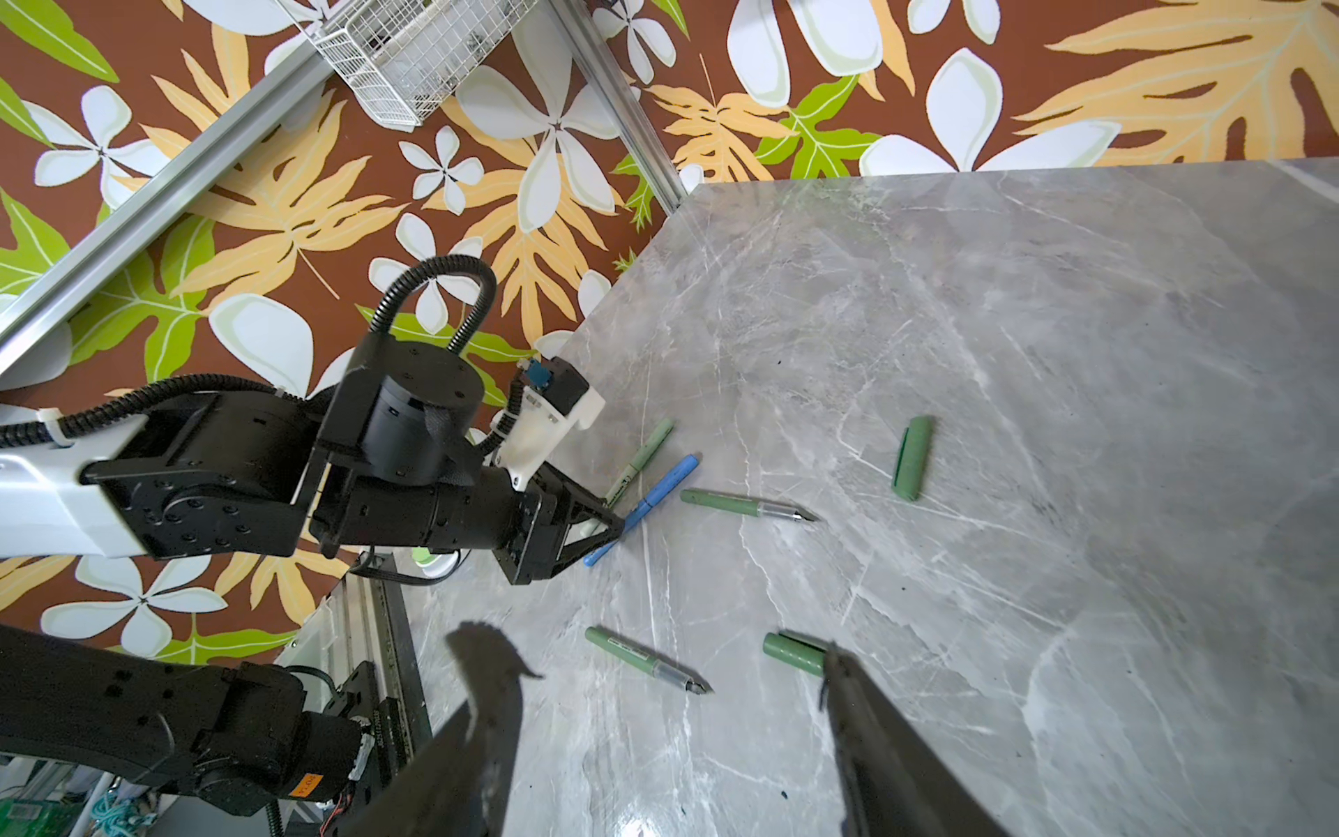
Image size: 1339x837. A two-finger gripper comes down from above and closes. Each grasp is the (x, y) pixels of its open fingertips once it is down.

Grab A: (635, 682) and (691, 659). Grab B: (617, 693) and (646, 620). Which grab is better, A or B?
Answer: B

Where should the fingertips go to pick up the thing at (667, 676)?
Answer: [[632, 684], [649, 637]]

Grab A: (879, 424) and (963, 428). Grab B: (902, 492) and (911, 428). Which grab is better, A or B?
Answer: A

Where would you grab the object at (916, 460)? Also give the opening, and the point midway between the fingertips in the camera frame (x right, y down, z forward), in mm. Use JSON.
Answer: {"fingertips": [[898, 521], [921, 404]], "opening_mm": 88, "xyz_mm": [168, 28, 328]}

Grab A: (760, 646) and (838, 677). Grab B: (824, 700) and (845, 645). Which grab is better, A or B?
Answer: A

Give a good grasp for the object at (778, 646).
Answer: [[789, 686], [807, 621]]

